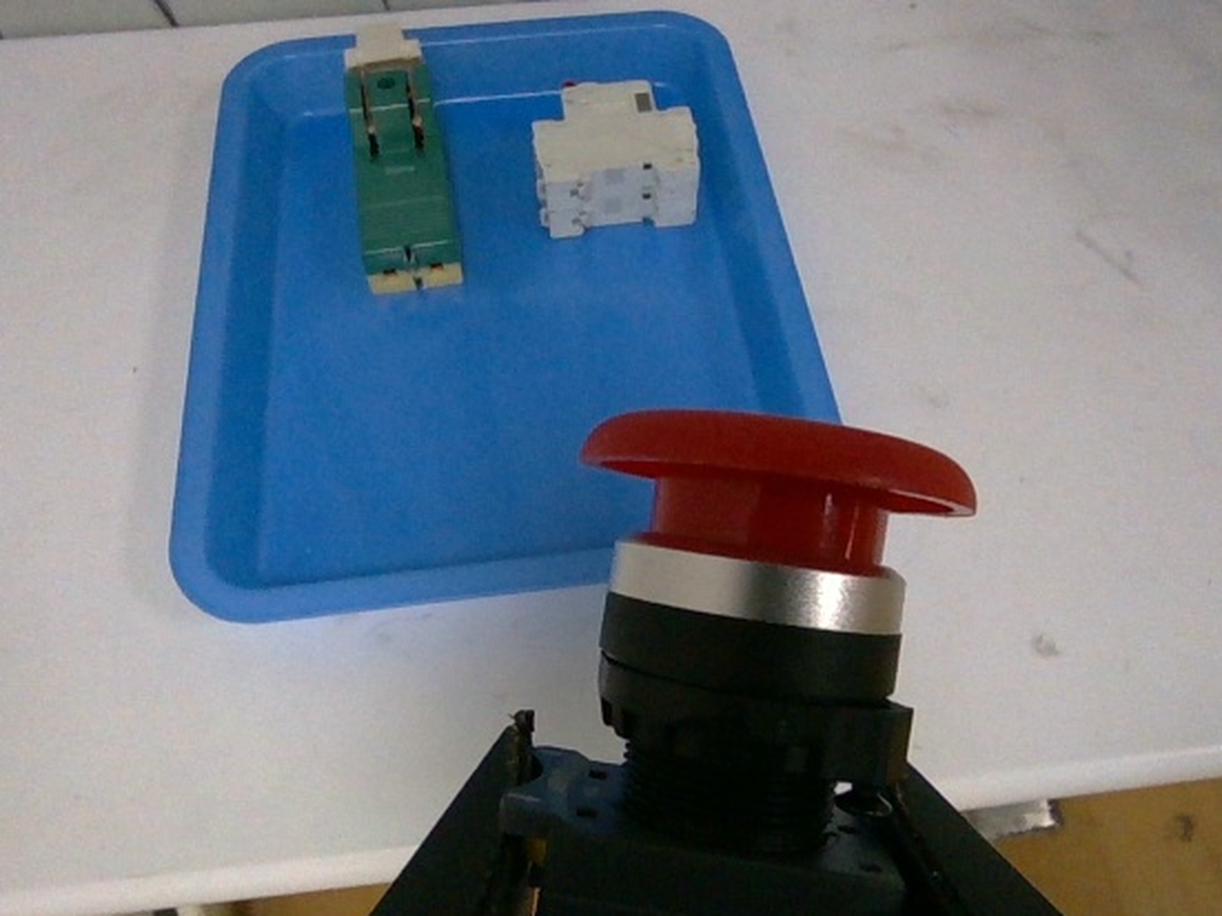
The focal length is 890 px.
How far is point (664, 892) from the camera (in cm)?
7.2
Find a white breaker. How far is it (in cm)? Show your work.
Location: (617, 165)
Endpoints: (537, 163), (696, 149)
Size in the image = sqrt((696 - 537)^2 + (163 - 149)^2) = 160 px
Real size ≈ 7.4 cm
Depth = focal length * real size / size in the image = 890 * 7.4 / 160 = 41.2 cm
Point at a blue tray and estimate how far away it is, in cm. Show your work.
Location: (380, 444)
Endpoints: (193, 341), (794, 271)
Size in the image = sqrt((794 - 193)^2 + (341 - 271)^2) = 605 px
Real size ≈ 25.9 cm
Depth = focal length * real size / size in the image = 890 * 25.9 / 605 = 38.1 cm
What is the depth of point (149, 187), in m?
0.45
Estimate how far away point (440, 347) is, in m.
0.41
